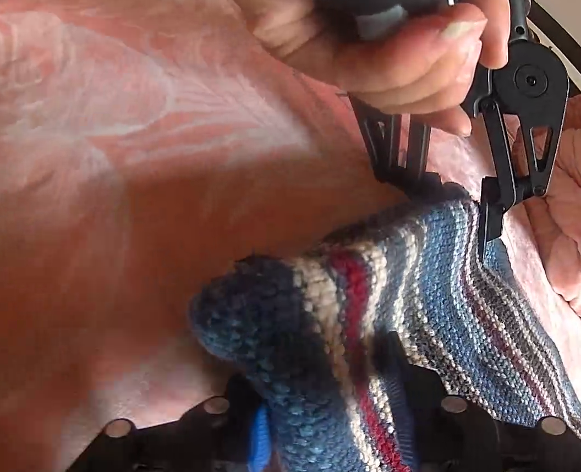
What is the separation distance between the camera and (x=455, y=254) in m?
0.171

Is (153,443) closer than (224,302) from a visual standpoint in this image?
Yes

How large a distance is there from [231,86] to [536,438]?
0.782ft

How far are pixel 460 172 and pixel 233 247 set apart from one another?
329mm

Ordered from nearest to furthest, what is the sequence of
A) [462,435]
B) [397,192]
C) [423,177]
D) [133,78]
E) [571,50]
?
[462,435] → [133,78] → [423,177] → [397,192] → [571,50]

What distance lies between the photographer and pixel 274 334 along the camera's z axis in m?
0.089

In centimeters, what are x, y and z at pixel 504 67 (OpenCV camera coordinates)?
(10.4, -8.7, 13.0)

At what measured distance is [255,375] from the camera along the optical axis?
0.089 meters

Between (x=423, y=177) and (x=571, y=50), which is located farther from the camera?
(x=571, y=50)

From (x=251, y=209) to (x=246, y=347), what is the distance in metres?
0.084

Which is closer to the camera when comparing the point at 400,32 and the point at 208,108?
the point at 400,32

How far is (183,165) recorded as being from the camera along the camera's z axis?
14.9cm

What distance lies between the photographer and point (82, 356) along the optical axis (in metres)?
0.086

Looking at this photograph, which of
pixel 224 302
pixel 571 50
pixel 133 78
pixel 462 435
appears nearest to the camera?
pixel 462 435

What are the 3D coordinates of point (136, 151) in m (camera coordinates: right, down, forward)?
(-0.070, -0.038, 0.138)

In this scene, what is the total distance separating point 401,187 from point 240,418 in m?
0.183

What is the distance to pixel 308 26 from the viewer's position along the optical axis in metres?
0.088

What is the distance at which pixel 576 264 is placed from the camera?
35.3 centimetres

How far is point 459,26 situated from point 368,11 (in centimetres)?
2.3

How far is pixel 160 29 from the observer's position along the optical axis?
208 millimetres

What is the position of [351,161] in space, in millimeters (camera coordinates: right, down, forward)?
(44, -55, 243)

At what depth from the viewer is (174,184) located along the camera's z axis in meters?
0.141

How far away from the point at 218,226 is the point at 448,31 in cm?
11.3
